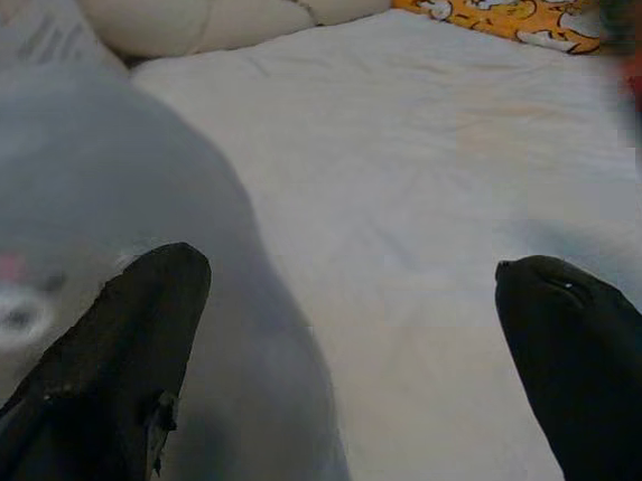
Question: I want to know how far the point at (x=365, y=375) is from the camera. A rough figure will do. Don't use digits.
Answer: fourteen inches

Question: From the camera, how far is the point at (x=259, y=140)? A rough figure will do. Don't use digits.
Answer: twenty-seven inches

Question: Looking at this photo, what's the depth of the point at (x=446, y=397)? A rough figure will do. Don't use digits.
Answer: thirteen inches

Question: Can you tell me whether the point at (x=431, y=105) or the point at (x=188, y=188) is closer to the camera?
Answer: the point at (x=188, y=188)

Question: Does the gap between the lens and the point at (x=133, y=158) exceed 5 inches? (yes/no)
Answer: yes

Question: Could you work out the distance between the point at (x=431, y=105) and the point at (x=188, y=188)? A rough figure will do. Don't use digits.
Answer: twenty-one inches

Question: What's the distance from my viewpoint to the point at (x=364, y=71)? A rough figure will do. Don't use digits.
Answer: thirty-four inches

